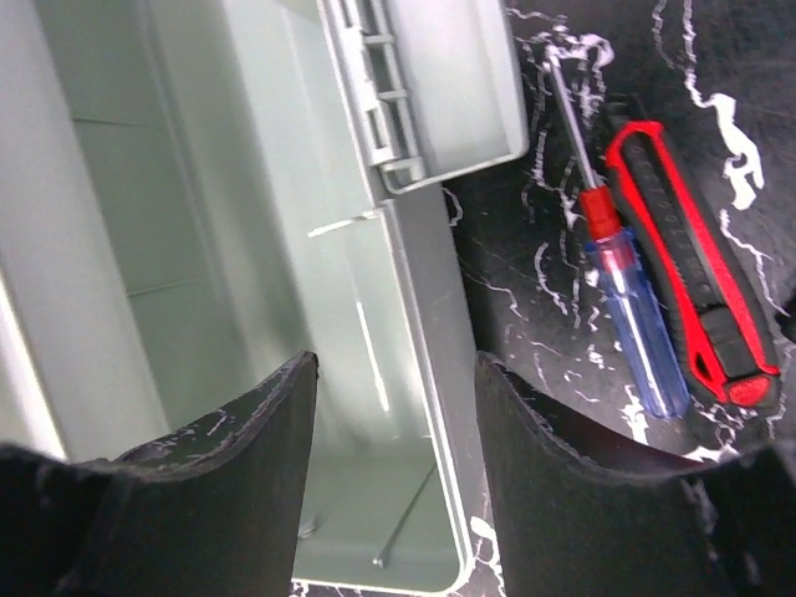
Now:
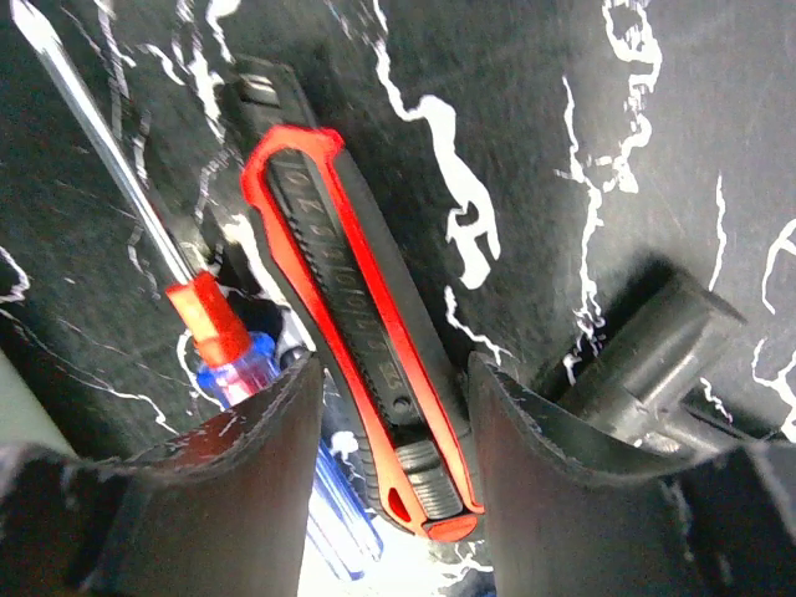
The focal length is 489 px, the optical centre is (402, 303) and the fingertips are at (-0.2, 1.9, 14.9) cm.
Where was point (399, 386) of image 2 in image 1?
[701, 274]
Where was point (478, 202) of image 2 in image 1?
[747, 152]
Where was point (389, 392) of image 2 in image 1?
[693, 279]
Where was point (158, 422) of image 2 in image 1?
[511, 308]
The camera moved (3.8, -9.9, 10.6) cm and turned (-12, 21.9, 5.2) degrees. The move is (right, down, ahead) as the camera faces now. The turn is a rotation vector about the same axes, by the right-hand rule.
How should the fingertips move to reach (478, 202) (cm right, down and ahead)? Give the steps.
In image 1: (747, 152)
Lens distortion: small
Corrected for the turn = (747, 152) rotated by (12, -21.9, -5.2) degrees = (517, 45)
Parallax in y = 45 - 202 = -157 px
Pixels from centre = 45 - 303 = -258 px
Depth = (focal length × move down - pixels from centre × move ahead) / parallax = (489 × (-9.9) - (-258) × 10.6) / (-157) = (-4841.1 - (-2734.8)) / (-157) = -2106.3 / (-157) = 13.4 cm
Right of the camera = (x - centre x) × depth / focal length = (478 - 402) × 13.4 / 489 = 2.1 cm
Down from the camera = (y - centre y) × depth / focal length = (202 - 303) × 13.4 / 489 = -2.8 cm
From the fingertips = (right, down, depth) - fingertips = (2.1, -2.8, 13.4) - (-0.2, 1.9, 14.9) = (2.3, -4.7, -1.5) cm
Is that point where the fingertips would close? no
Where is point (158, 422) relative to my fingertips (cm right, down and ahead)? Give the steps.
In image 1: (511, 308)
Lens distortion: small
Corrected for the turn = (511, 308) rotated by (12, -21.9, -5.2) degrees = (317, 202)
Parallax in y = 202 - 422 = -220 px
Pixels from centre = 202 - 303 = -101 px
Depth = (focal length × move down - pixels from centre × move ahead) / parallax = (489 × (-9.9) - (-101) × 10.6) / (-220) = (-4841.1 - (-1070.6)) / (-220) = -3770.5 / (-220) = 17.1 cm
Right of the camera = (x - centre x) × depth / focal length = (158 - 402) × 17.1 / 489 = -8.5 cm
Down from the camera = (y - centre y) × depth / focal length = (422 - 303) × 17.1 / 489 = 4.2 cm
From the fingertips = (right, down, depth) - fingertips = (-8.5, 4.2, 17.1) - (-0.2, 1.9, 14.9) = (-8.3, 2.3, 2.2) cm
Is that point where the fingertips would close? no
